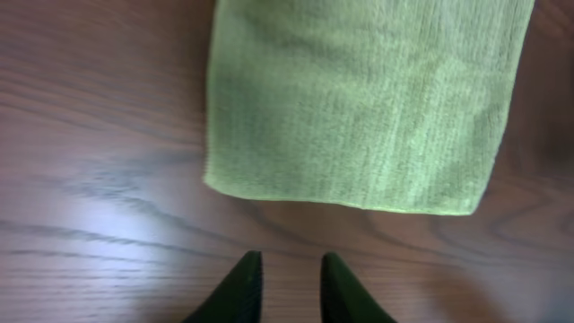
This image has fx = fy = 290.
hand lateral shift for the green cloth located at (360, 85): 61 mm to the right
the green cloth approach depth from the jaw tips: 182 mm
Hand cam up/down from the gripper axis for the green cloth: up
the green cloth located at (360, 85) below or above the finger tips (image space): above
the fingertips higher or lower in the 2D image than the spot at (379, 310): higher
